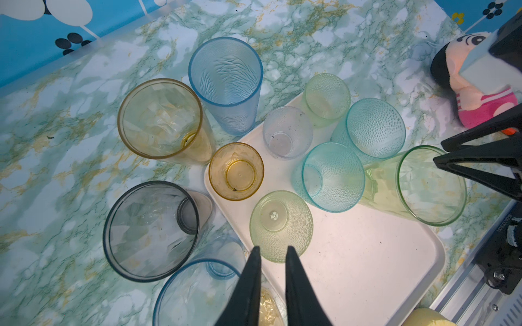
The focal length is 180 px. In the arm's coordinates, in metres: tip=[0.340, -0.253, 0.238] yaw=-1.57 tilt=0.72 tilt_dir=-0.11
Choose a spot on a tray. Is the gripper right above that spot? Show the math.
Tray: pixel (353, 268)
Going straight down, the gripper lands at: (257, 217)
Gap right in the picture ≈ 0.161 m
Gap up in the picture ≈ -0.078 m
Picture right, in the arm's axes = (cos(yaw), sin(yaw)) = (cos(-1.57), sin(-1.57)) = (0.001, -1.000)
Picture up, in the arm's axes = (-sin(yaw), cos(yaw)) = (1.000, 0.001)
Move = gap right * picture right + gap up * picture up = 0.161 * (0.001, -1.000) + (-0.078) * (1.000, 0.001) = (-0.078, -0.161) m
Goal = tip + move = (0.340, -0.253) + (-0.078, -0.161) = (0.262, -0.414) m
Length of the move = sqrt((-0.078)^2 + (-0.161)^2) = 0.179 m
Lined up (within 0.02 m)? 0.179 >= 0.02, so no
